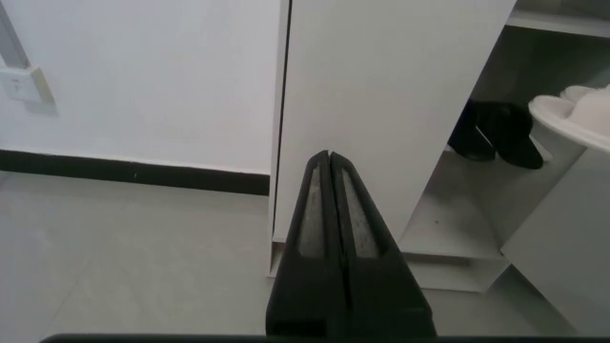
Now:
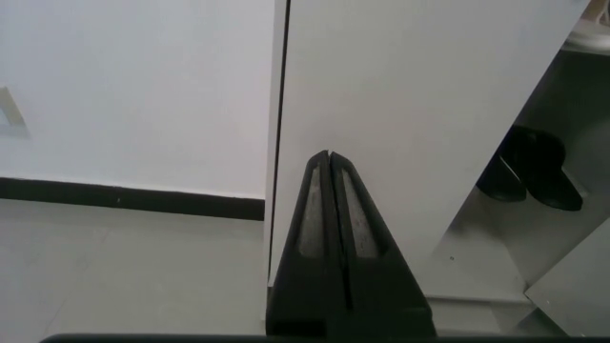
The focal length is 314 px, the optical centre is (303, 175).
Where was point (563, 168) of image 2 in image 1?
[530, 135]
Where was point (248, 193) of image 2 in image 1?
[254, 169]
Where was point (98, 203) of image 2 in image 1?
[116, 178]
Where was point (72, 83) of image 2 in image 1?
[99, 64]
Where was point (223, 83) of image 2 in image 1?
[233, 64]
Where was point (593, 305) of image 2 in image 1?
[552, 251]
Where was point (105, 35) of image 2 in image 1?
[130, 21]
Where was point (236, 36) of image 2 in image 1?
[246, 22]
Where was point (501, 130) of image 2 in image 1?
[466, 90]
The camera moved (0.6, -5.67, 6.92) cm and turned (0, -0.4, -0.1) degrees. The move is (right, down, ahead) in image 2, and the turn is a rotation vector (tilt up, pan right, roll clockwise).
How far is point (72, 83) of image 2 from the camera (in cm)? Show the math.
Match in image 1: (99, 64)
Lens distortion: small
Without the rotation = (99, 64) rotated by (0, 0.4, 0.1) degrees = (102, 64)
Parallax in x = 102 - 72 = 30 px
Pixels from centre = 102 - 303 = -201 px
Depth = (focal length * move right - pixels from centre * move ahead) / parallax = (314 * 0.6 - (-201) * 6.92) / 30 = (188.4 - (-1390.92)) / 30 = 1579.32 / 30 = 52.6 cm
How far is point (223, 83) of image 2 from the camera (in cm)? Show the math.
Match in image 1: (233, 64)
Lens distortion: small
Without the rotation = (233, 64) rotated by (0, 0.4, 0.1) degrees = (235, 64)
Parallax in y = 64 - 83 = -19 px
Pixels from centre = 64 - 175 = -111 px
Depth = (focal length * move down - pixels from centre * move ahead) / parallax = (314 * (-5.67) - (-111) * 6.92) / (-19) = (-1780.38 - (-768.12)) / (-19) = -1012.26 / (-19) = 53.3 cm
